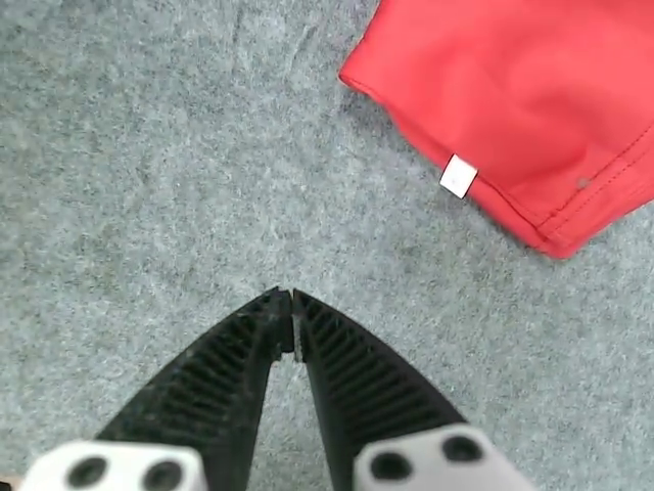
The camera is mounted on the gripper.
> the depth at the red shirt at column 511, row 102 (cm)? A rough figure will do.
Depth: 20cm.
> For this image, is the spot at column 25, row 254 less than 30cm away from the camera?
Yes
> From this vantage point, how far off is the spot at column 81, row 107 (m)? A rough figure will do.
Its depth is about 0.19m.
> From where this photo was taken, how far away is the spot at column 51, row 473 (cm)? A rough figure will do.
Roughly 7cm from the viewpoint.
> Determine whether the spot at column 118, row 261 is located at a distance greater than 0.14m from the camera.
Yes
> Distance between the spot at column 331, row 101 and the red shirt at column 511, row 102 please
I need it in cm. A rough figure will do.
approx 8cm
